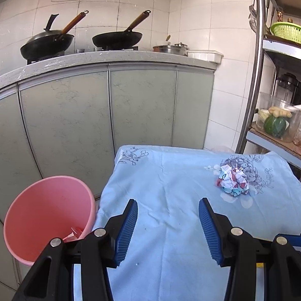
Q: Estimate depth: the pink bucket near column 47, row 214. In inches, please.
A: 12.7
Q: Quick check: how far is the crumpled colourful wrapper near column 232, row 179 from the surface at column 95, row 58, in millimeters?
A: 636
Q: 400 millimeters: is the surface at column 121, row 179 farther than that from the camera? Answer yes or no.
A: No.
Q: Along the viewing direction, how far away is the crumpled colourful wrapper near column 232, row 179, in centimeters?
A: 27.1
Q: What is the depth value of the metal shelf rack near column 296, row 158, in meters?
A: 0.383
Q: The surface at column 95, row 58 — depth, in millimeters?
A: 530
